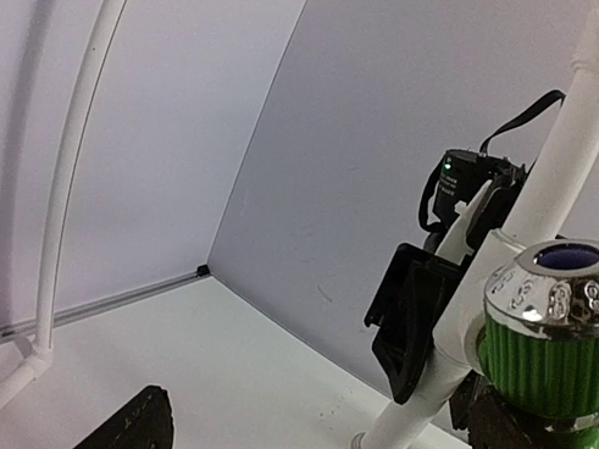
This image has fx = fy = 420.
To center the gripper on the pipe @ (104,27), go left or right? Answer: left
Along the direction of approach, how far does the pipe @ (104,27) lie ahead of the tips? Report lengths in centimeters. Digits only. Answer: 32.4
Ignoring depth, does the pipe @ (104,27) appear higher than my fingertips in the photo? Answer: yes
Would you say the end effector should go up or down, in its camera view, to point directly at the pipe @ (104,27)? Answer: up
